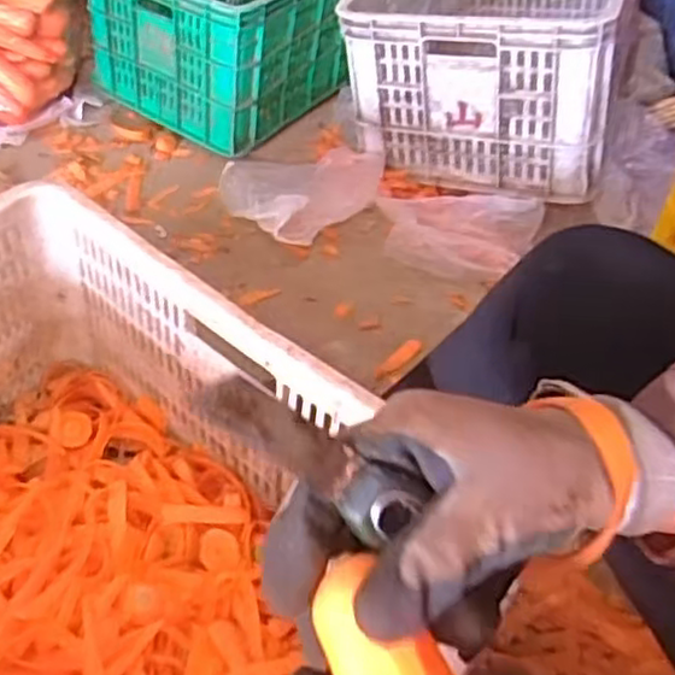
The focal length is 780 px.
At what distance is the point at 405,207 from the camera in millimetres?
1089

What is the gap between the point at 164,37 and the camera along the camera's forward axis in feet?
3.607

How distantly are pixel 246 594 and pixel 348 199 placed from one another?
0.593m

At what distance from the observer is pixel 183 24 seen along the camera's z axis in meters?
1.056

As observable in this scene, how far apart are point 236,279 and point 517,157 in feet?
1.363

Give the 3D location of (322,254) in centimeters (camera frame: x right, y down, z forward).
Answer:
(-2.5, -11.8, 107.6)

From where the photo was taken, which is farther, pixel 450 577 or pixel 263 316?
pixel 263 316

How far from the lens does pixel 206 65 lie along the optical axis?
108.1 centimetres

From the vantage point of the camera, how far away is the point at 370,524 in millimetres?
324

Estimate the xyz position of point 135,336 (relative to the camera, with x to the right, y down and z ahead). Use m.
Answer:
(-0.200, -0.003, 0.761)

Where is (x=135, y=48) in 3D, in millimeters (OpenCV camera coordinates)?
(-317, -455, 1143)

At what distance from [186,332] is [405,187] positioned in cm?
55.6

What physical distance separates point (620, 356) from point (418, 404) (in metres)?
0.213

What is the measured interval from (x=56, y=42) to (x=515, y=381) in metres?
0.954

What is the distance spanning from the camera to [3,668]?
598mm

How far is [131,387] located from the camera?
32.87 inches

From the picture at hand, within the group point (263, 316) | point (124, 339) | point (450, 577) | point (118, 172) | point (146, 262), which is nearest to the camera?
point (450, 577)

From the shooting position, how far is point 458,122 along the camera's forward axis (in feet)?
3.527

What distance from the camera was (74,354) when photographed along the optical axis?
0.874 m

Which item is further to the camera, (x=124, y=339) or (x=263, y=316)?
(x=263, y=316)

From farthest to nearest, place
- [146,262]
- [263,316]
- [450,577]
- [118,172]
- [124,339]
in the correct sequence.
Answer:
1. [118,172]
2. [263,316]
3. [124,339]
4. [146,262]
5. [450,577]

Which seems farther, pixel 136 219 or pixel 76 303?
pixel 136 219

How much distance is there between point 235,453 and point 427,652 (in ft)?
1.578
